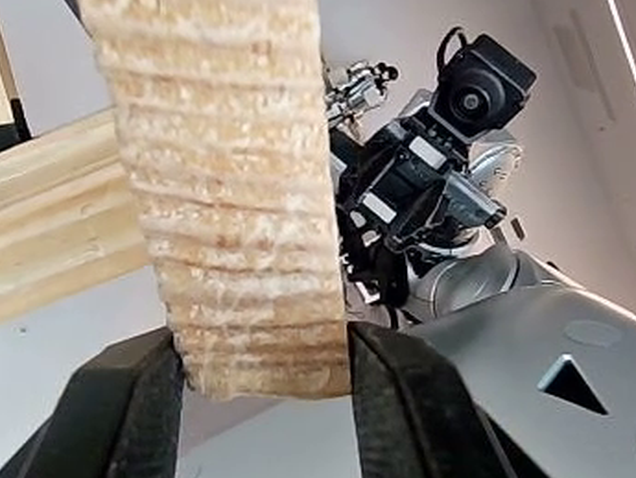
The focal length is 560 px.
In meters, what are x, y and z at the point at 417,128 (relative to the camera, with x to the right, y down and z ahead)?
(0.058, -0.065, 0.356)

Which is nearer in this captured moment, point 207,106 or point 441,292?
point 207,106

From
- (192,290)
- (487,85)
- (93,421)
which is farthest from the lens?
(487,85)

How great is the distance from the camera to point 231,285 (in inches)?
3.39

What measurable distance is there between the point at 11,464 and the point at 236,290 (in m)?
0.040

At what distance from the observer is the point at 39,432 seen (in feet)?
0.206

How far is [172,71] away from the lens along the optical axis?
0.077 metres

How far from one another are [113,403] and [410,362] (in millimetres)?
42

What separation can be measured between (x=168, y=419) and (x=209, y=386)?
1.0 cm

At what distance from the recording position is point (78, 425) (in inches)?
2.51

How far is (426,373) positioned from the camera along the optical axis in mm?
78

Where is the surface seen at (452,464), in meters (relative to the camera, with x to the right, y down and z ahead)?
(0.015, 0.025, 0.062)

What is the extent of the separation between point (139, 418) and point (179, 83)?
1.80 inches

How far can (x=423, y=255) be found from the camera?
408mm

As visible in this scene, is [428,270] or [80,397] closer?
[80,397]

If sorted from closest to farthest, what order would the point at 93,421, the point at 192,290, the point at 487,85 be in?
the point at 93,421 < the point at 192,290 < the point at 487,85

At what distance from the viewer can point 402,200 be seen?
1.204ft

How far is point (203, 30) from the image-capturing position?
77 millimetres

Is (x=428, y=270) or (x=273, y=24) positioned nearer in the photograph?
(x=273, y=24)

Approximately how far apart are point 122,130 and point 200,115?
11mm

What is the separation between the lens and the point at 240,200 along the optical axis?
0.272 ft

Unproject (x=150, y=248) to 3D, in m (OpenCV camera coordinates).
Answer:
(-0.026, 0.001, 0.083)

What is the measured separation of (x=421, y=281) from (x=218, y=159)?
1.133 ft
